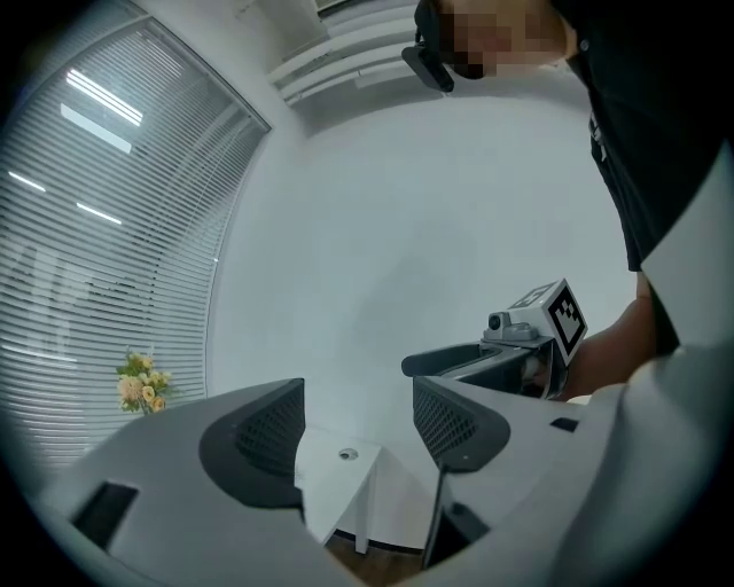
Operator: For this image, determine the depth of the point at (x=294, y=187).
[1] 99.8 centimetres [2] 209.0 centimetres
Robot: 1
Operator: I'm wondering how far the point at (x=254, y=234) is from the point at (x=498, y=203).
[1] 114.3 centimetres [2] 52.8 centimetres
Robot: 1
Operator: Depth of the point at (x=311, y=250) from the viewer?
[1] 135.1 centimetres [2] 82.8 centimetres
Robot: 2
